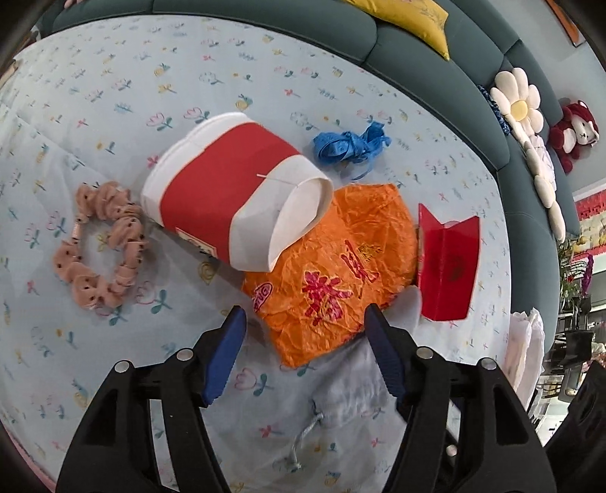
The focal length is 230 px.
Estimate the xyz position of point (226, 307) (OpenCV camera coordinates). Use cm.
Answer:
(-4.5, 3.5, 12.8)

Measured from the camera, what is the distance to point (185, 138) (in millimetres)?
110

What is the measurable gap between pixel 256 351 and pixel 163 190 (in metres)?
0.10

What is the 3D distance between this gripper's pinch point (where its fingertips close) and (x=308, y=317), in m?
0.01

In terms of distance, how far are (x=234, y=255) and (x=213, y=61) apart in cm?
20.6

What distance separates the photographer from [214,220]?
0.327ft

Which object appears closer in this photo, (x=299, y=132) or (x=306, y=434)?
(x=306, y=434)

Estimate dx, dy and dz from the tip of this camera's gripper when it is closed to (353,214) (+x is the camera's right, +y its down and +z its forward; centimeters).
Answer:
(3.4, -5.6, 2.3)

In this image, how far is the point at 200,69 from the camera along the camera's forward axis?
15.6 cm

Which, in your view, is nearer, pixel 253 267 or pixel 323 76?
pixel 253 267

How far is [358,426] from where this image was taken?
136 mm

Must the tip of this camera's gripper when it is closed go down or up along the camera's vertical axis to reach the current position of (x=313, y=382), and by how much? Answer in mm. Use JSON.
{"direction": "down", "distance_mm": 54}

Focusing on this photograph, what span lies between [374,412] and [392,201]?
16.2cm

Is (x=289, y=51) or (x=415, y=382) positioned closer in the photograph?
(x=415, y=382)

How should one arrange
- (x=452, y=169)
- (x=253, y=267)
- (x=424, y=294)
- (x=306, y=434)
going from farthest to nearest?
(x=452, y=169) > (x=424, y=294) > (x=306, y=434) > (x=253, y=267)

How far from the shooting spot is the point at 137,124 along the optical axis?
127 mm

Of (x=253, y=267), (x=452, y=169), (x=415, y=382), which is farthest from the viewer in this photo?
(x=452, y=169)

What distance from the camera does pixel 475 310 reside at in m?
0.21

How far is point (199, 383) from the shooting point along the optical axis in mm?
63

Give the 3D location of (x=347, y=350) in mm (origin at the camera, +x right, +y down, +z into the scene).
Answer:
(30, 71, 147)

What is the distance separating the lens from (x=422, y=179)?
0.22m

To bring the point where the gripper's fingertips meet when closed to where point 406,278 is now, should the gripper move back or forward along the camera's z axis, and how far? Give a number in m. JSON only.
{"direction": "forward", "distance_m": 0.025}

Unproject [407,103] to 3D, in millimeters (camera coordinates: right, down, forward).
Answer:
(143, -197, 255)

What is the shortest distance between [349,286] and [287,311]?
4.0 cm

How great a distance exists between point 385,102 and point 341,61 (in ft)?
0.27

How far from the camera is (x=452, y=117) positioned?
56.1 centimetres

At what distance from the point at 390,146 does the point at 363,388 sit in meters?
0.22
